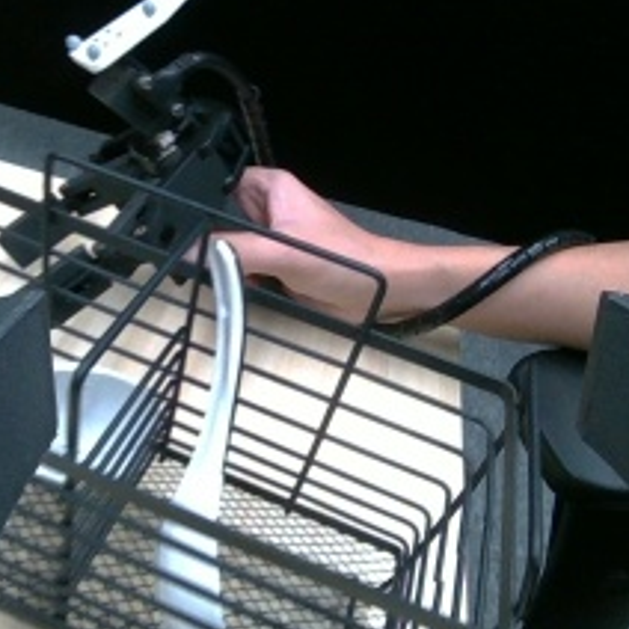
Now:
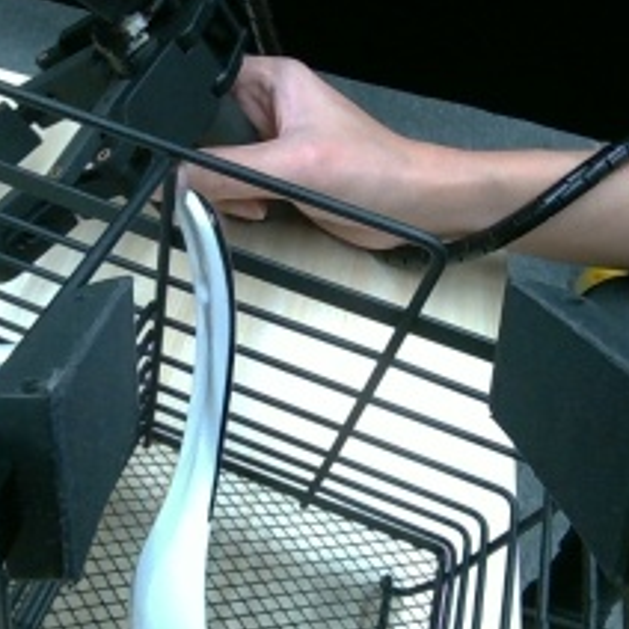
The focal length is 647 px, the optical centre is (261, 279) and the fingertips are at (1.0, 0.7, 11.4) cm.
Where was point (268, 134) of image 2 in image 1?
[261, 226]
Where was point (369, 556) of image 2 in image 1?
[340, 553]
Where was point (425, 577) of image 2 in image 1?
[386, 573]
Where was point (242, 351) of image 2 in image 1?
[246, 367]
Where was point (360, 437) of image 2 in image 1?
[332, 440]
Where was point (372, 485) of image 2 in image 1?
[341, 487]
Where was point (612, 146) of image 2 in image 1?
[531, 244]
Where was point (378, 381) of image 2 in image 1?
[343, 387]
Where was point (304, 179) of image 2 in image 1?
[290, 259]
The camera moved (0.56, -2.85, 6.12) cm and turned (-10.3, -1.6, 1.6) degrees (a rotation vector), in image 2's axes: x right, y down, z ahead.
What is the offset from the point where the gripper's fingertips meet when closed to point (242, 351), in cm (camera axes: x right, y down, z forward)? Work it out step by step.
Same point in image 1: (246, 367)
Lens distortion: small
With the camera's turn undone = (246, 367) rotated by (10.3, 1.6, -1.6) degrees = (265, 250)
Parallax in y = 250 − 351 = -101 px
Pixels from centre = 250 − 279 = -29 px
Depth = (focal length × move down − pixels from centre × move ahead) ÷ parallax = (647 × (-2.85) − (-29) × 6.12) ÷ (-101) = (-1843.95 − (-177.48)) ÷ (-101) = -1666.47 ÷ (-101) = 16.5 cm
Right of the camera = (x − centre x) × depth ÷ focal length = (242 − 261) × 16.5 ÷ 647 = -0.5 cm
Down from the camera = (y − centre y) × depth ÷ focal length = (351 − 279) × 16.5 ÷ 647 = 1.8 cm
From the fingertips = (right, down, depth) − fingertips = (-0.5, 1.8, 16.5) − (1.0, 0.7, 11.4) = (-1.5, 1.1, 5.1) cm
Between the fingers? no
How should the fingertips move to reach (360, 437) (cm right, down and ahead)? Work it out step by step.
Same point in image 1: (332, 440)
Lens distortion: small
With the camera's turn undone = (332, 440) rotated by (10.3, 1.6, -1.6) degrees = (351, 319)
Parallax in y = 319 − 437 = -118 px
Pixels from centre = 319 − 279 = 40 px
Depth = (focal length × move down − pixels from centre × move ahead) ÷ parallax = (647 × (-2.85) − 40 × 6.12) ÷ (-118) = (-1843.95 − 244.8) ÷ (-118) = -2088.75 ÷ (-118) = 17.7 cm
Right of the camera = (x − centre x) × depth ÷ focal length = (360 − 261) × 17.7 ÷ 647 = 2.7 cm
Down from the camera = (y − centre y) × depth ÷ focal length = (437 − 279) × 17.7 ÷ 647 = 4.3 cm
From the fingertips = (right, down, depth) − fingertips = (2.7, 4.3, 17.7) − (1.0, 0.7, 11.4) = (1.7, 3.6, 6.3) cm
Between the fingers? no
